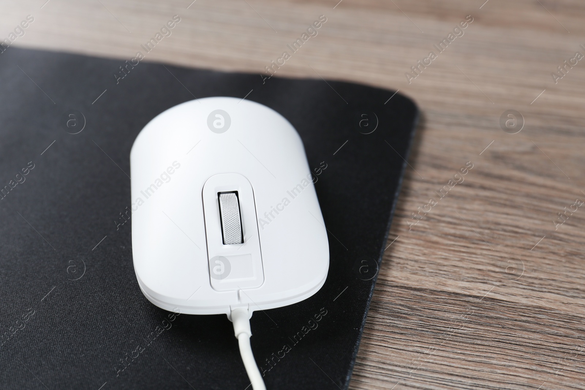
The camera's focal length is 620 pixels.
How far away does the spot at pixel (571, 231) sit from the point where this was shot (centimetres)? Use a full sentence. The spot at pixel (571, 231) appears at a camera distance of 27.4 cm.
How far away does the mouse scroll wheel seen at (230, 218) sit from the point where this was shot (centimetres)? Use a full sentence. The mouse scroll wheel seen at (230, 218) appears at a camera distance of 22.9 cm.
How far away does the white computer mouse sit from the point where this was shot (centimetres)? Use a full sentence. The white computer mouse appears at a camera distance of 23.1 cm.
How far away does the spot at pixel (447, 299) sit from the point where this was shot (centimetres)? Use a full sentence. The spot at pixel (447, 299) appears at a camera distance of 24.3 cm.
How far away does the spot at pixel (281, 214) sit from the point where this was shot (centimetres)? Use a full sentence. The spot at pixel (281, 214) appears at a camera distance of 23.2 cm.
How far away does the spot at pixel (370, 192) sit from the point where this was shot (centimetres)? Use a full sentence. The spot at pixel (370, 192) appears at a camera distance of 28.4 cm.
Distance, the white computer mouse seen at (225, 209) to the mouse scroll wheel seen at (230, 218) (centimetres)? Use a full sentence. Going straight from the white computer mouse seen at (225, 209) to the mouse scroll wheel seen at (230, 218) covers 0.4 cm.
